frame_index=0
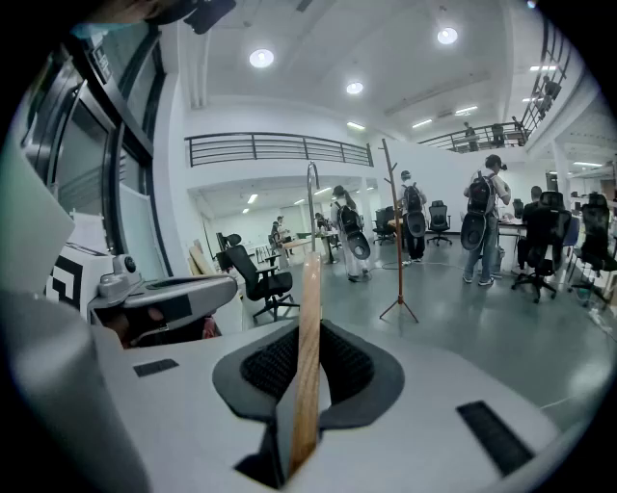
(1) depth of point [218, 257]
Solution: 418 cm
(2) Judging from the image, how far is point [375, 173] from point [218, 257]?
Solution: 677 cm
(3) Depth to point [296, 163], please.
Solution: 389 cm
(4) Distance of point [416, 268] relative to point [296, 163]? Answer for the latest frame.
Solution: 405 cm
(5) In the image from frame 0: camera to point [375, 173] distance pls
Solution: 548 cm
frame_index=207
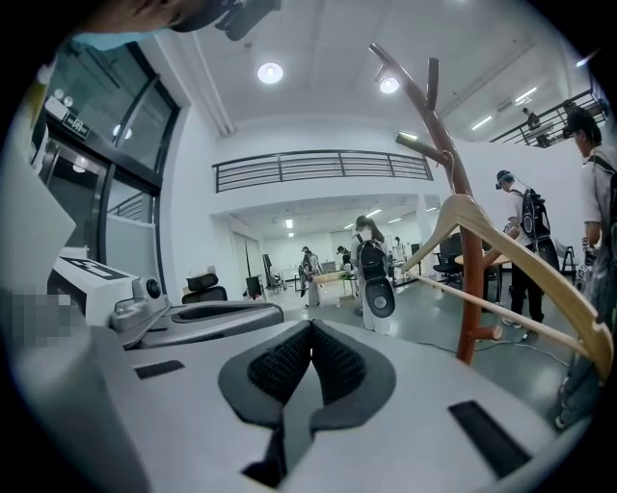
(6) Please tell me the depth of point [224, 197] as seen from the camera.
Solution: 304 cm
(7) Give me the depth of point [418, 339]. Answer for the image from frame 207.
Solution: 143 cm
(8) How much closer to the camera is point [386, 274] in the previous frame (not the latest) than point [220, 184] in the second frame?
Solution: 54 cm
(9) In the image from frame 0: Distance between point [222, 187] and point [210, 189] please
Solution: 33 cm
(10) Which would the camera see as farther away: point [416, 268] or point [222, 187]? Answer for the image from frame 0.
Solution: point [222, 187]
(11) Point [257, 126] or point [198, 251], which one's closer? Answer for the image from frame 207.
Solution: point [198, 251]
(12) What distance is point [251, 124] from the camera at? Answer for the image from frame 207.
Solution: 327 cm
